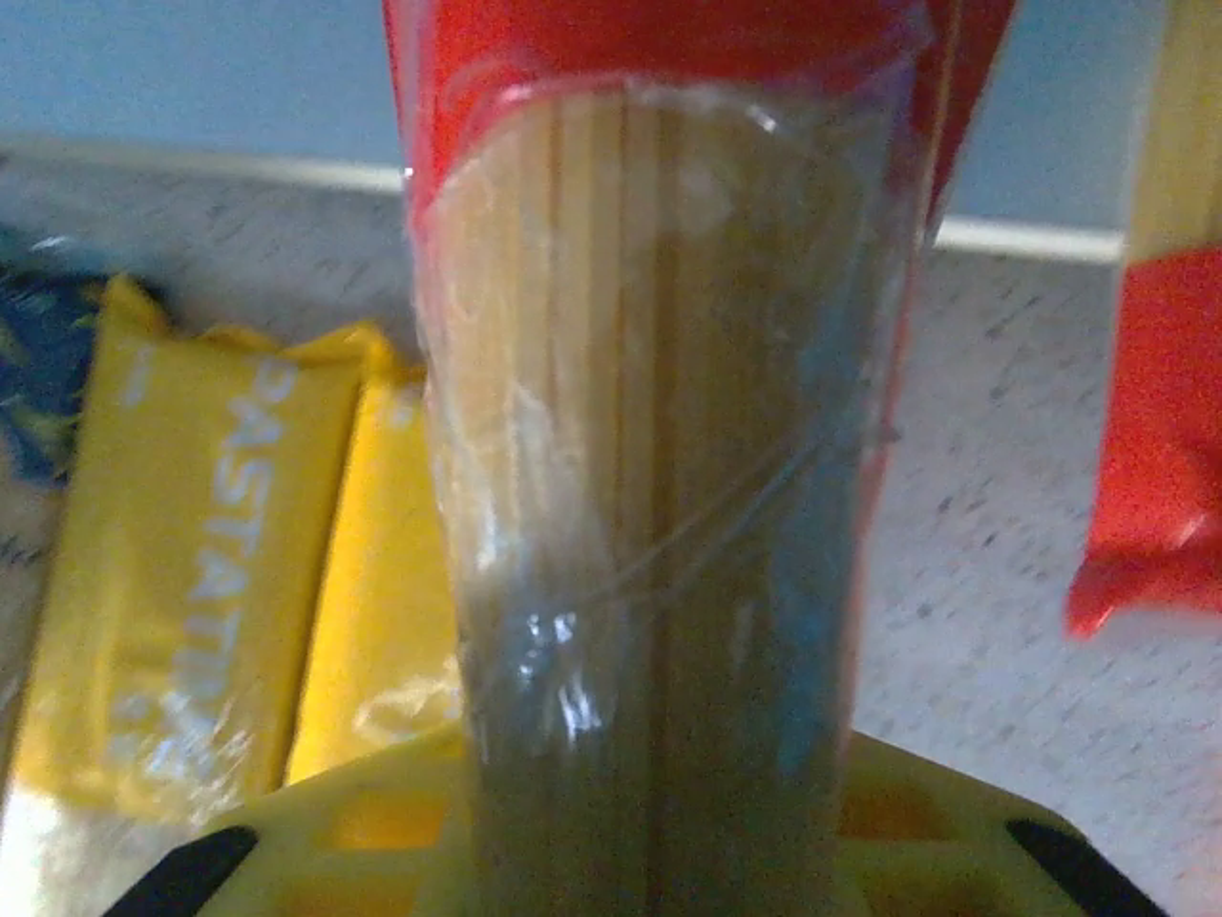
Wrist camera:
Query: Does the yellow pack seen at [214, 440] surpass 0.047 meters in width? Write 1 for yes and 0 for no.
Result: 1
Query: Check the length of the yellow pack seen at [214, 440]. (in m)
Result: That's around 0.147 meters.
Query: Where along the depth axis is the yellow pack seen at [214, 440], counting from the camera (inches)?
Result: It's about 8.6 inches away.
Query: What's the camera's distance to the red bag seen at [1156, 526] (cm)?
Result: Maybe 12.4 centimeters.
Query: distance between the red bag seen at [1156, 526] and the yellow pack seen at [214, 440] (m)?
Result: It's about 0.228 meters.
